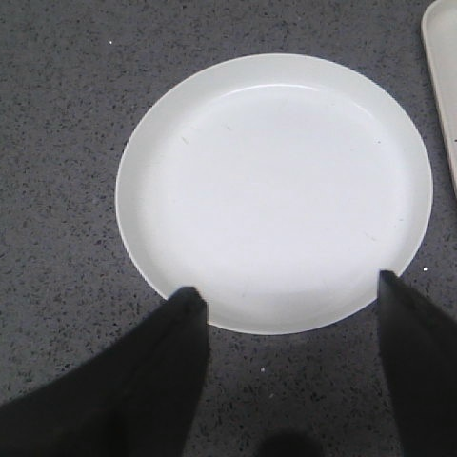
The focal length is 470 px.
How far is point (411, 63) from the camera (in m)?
0.334
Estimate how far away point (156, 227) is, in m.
0.282
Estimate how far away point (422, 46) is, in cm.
34.1
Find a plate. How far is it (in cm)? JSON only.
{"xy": [273, 183], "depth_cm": 29.7}
